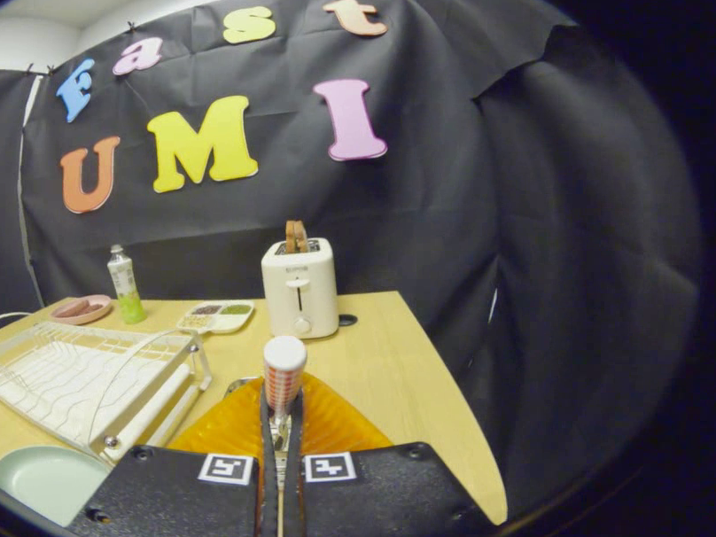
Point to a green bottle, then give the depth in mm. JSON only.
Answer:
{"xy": [123, 285], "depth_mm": 485}

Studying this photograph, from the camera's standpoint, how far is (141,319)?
52.9cm

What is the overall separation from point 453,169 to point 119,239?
3.556ft

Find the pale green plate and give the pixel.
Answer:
(49, 478)

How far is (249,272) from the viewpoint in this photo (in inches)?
30.22

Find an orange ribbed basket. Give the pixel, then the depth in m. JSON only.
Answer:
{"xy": [328, 426], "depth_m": 0.086}

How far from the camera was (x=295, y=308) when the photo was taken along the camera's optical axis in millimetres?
459

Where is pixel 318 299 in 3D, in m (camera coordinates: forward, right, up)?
(0.460, -0.063, -0.057)

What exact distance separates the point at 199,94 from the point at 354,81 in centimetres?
47.4

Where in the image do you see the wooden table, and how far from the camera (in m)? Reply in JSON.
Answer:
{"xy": [398, 365], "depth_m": 0.390}

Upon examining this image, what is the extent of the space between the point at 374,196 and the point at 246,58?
0.646 meters

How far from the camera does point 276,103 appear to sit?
0.667m

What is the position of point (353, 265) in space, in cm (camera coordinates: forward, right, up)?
(81.1, -1.3, 1.0)

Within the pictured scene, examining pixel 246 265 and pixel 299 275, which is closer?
pixel 299 275

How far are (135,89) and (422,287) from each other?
4.015 ft

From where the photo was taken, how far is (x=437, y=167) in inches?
30.86

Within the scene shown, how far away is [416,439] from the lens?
23.4 cm

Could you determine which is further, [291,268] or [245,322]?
[245,322]

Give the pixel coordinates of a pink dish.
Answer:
[81,308]

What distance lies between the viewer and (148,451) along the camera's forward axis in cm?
4.7

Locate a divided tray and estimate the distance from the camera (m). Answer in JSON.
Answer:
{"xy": [217, 317], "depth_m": 0.560}

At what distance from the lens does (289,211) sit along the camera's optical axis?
0.749 m

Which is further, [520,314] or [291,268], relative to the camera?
[520,314]
